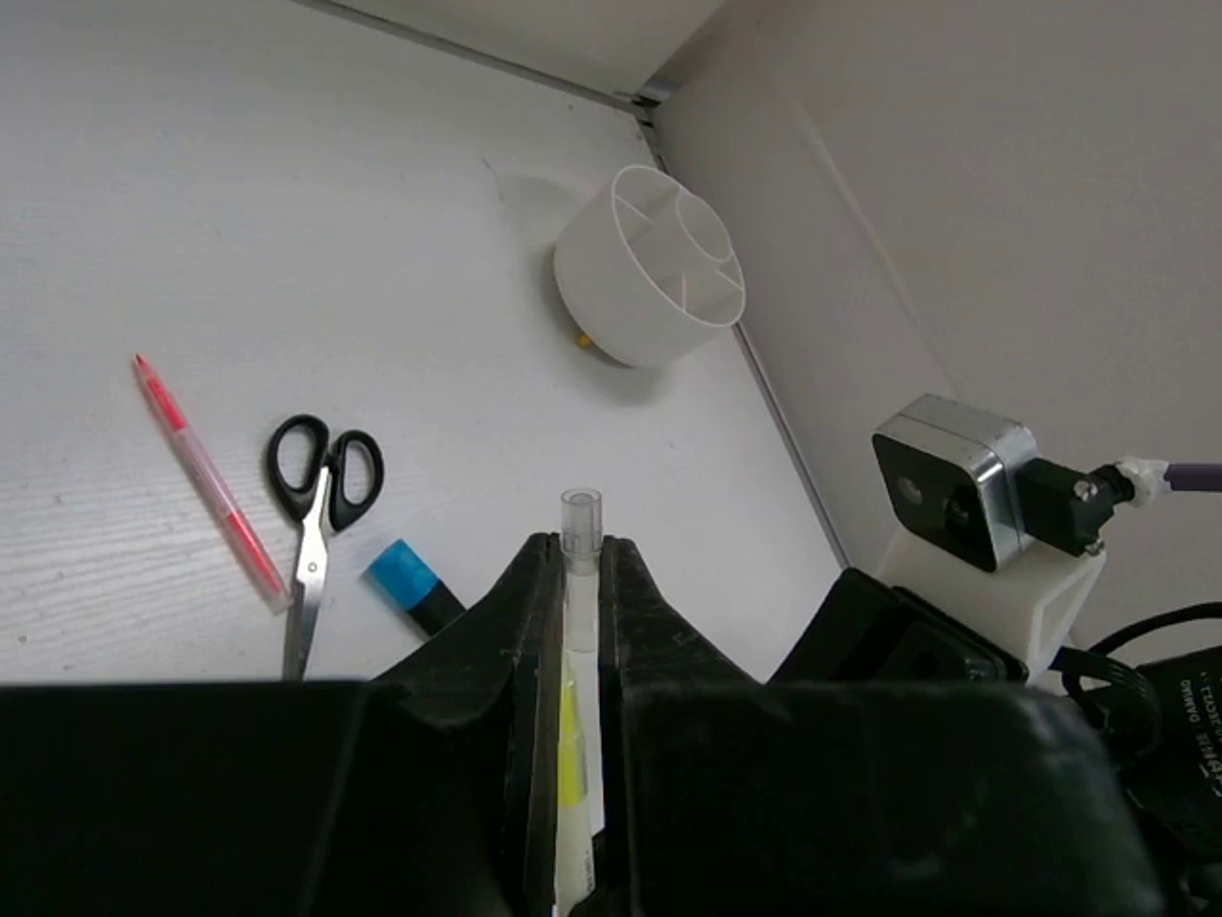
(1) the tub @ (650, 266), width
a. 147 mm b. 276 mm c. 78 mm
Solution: a.
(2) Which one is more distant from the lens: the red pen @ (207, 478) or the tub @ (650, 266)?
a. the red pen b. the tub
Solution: b.
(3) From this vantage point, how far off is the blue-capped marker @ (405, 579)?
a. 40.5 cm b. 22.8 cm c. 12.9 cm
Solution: a.
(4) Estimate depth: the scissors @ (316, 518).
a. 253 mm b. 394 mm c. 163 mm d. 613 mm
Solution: b.
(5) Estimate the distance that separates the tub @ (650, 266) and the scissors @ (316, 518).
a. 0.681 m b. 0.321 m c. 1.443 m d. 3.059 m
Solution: b.
